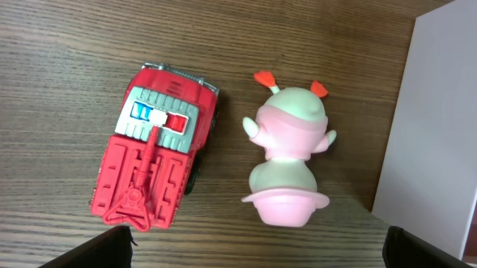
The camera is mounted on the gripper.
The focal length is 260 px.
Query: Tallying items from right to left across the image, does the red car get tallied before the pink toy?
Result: no
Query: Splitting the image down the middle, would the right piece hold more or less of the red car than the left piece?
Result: less
